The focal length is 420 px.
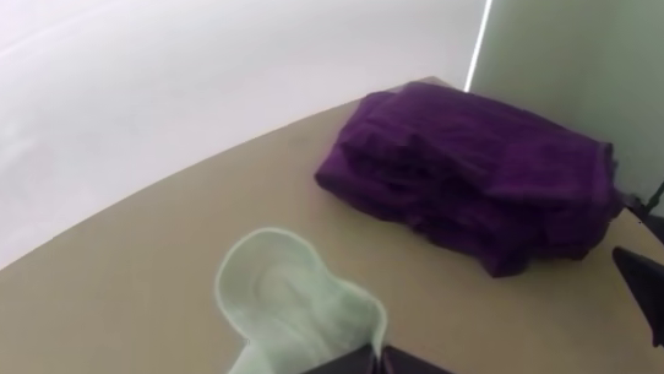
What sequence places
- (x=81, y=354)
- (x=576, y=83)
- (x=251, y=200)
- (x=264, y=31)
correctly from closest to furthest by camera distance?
(x=81, y=354)
(x=251, y=200)
(x=264, y=31)
(x=576, y=83)

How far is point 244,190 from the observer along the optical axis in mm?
504

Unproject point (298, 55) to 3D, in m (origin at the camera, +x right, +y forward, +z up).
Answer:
(-0.058, 0.676, 0.217)

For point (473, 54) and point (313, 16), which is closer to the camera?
point (313, 16)

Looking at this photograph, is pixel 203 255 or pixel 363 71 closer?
pixel 203 255

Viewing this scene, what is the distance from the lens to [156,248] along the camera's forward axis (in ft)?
1.44

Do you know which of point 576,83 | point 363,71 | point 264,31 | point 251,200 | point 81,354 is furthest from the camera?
point 576,83

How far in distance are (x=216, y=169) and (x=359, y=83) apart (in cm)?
37.9

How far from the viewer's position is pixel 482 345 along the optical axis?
359 millimetres

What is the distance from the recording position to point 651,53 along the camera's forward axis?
1.25 m

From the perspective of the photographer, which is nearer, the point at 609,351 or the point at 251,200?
the point at 609,351

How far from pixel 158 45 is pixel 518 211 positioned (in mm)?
492

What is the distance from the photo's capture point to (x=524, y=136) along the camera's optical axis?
18.30 inches

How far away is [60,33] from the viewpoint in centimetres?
42.0

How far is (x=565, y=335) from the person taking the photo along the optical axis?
1.192 feet

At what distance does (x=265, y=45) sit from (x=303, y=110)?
0.521 ft

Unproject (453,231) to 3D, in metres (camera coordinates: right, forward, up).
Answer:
(0.128, 0.429, -0.045)

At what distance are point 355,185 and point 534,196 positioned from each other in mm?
185

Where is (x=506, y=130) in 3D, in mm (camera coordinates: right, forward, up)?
(206, 473, 72)

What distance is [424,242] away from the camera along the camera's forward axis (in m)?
0.45

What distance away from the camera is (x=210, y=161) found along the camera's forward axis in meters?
0.55

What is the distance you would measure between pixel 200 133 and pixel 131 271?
0.29 meters

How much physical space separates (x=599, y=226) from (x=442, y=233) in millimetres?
167
